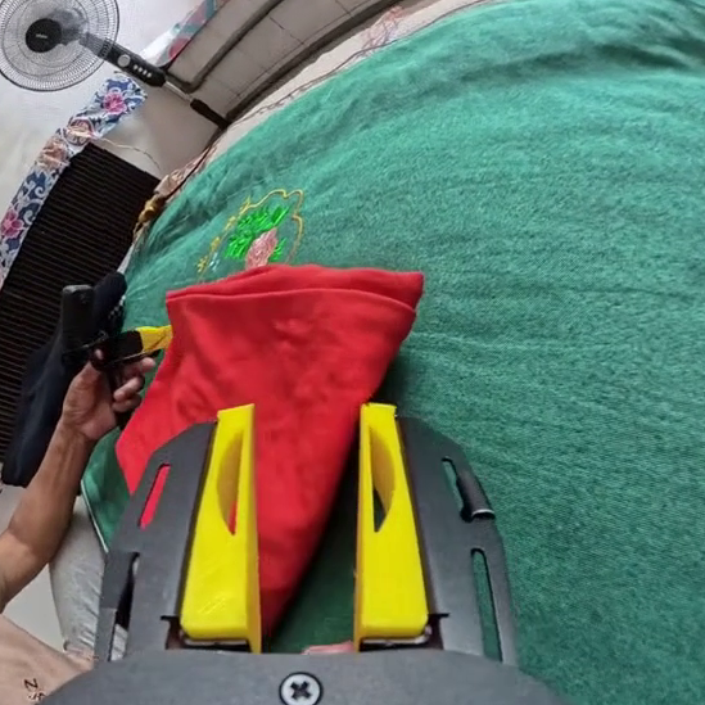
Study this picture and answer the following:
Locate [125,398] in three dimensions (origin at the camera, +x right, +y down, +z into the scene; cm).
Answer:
(-27.1, 4.7, 37.5)

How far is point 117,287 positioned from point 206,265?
1.542 feet

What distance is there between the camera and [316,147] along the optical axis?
1.296ft

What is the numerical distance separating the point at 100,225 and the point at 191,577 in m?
1.495

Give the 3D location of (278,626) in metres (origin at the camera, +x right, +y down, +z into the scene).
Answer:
(-0.040, 0.156, 0.165)

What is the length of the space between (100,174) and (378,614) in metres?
1.588

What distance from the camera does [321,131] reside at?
15.61 inches

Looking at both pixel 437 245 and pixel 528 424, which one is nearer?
pixel 528 424

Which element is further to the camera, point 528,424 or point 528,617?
point 528,424

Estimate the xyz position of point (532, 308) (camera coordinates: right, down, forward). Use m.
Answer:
(0.085, -0.023, 0.161)

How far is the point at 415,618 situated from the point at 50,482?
1.813 feet

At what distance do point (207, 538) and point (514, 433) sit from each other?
0.416 feet

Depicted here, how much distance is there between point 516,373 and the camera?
15.4cm

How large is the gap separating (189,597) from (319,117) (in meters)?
0.497

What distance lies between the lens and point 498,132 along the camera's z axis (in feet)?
0.718

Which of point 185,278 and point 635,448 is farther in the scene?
point 185,278

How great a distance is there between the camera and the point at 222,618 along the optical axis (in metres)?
0.051

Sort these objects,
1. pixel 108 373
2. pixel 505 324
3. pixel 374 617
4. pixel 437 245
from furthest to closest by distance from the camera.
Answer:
pixel 108 373 > pixel 437 245 > pixel 505 324 > pixel 374 617

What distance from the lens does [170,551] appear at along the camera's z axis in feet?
0.202

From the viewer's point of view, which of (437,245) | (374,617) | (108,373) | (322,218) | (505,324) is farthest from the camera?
(108,373)

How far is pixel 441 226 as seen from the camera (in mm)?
215

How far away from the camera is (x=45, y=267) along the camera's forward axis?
990 millimetres

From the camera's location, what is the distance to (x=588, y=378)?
0.436 feet
